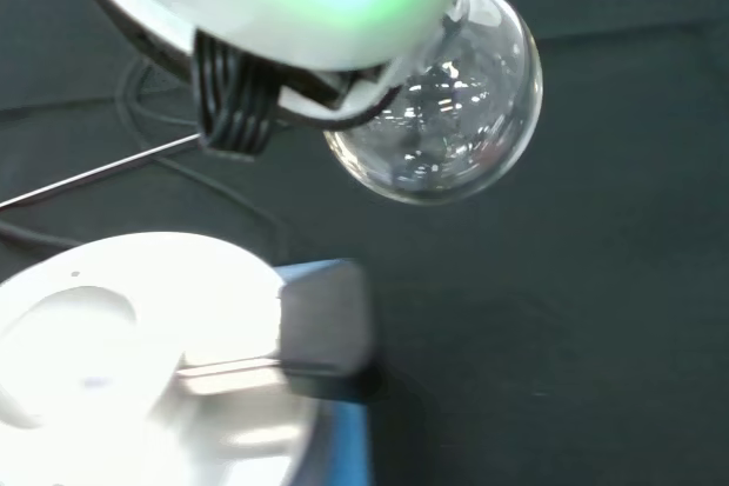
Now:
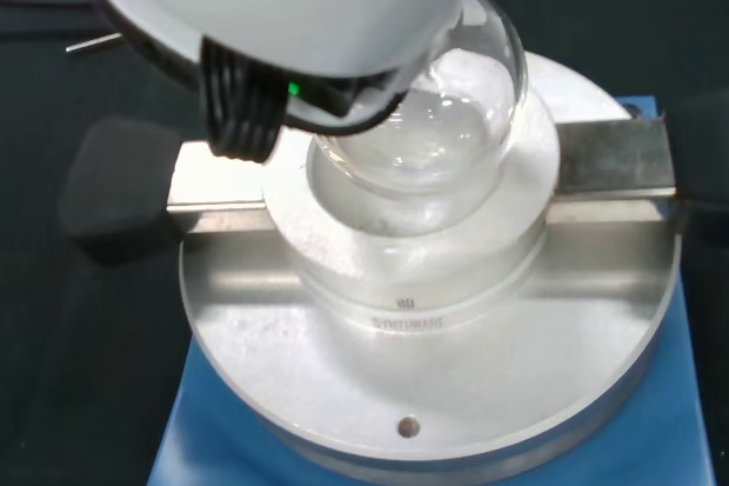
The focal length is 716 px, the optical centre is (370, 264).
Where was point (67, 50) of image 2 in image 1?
out of view
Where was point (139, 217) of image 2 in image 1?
out of view
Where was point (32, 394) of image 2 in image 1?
out of view
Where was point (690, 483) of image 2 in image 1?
out of view
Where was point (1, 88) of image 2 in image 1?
out of view
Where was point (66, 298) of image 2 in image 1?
out of view
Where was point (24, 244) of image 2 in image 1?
out of view
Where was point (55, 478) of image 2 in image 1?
out of view
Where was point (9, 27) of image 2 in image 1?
out of view
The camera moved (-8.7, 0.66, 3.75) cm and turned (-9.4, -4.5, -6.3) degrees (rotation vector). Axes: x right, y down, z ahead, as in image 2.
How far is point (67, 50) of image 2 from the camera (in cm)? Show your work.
In image 1: out of view, so can't triangulate
Estimated depth ≈ 38.7 cm
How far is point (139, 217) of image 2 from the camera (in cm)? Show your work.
In image 1: out of view, so can't triangulate
Estimated depth ≈ 19.7 cm
